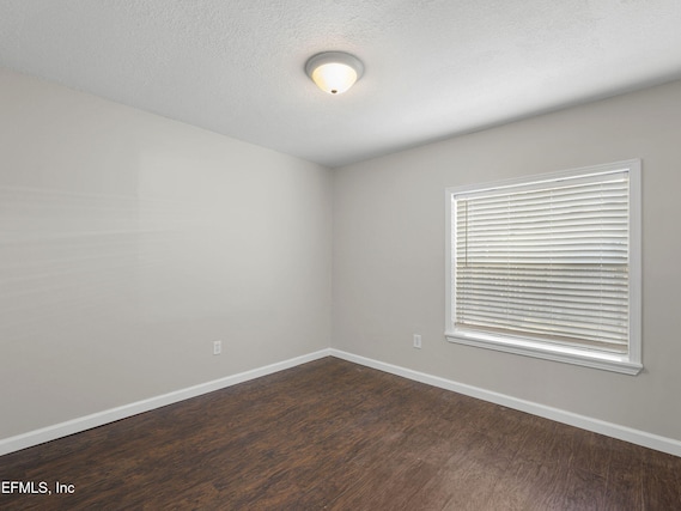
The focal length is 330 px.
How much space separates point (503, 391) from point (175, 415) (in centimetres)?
287

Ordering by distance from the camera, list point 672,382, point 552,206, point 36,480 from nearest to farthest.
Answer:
point 36,480 < point 672,382 < point 552,206

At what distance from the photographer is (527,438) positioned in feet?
8.24

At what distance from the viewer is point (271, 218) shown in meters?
3.79

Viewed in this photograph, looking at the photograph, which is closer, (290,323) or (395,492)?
(395,492)

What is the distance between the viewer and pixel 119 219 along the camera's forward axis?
2.60 m

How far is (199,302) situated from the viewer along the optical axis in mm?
3119

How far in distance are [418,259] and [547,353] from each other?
143cm

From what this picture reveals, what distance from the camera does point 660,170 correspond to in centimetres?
242

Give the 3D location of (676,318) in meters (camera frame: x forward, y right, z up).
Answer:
(2.36, 2.27, -0.43)

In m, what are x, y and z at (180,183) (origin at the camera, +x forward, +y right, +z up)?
(2.99, -1.49, 0.66)

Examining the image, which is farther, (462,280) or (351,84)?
(462,280)

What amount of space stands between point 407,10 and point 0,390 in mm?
3334

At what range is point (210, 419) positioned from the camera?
265 cm

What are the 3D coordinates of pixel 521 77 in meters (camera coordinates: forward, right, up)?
(2.31, 1.22, 1.21)

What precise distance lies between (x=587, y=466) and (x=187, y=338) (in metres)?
3.17

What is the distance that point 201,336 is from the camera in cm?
314

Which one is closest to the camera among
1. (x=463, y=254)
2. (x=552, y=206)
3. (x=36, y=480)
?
(x=36, y=480)

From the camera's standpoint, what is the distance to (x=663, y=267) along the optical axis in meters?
2.40

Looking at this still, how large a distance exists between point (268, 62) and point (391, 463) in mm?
2709

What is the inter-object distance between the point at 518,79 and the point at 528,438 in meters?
2.57

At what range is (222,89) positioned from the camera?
2425 millimetres

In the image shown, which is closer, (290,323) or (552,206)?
(552,206)
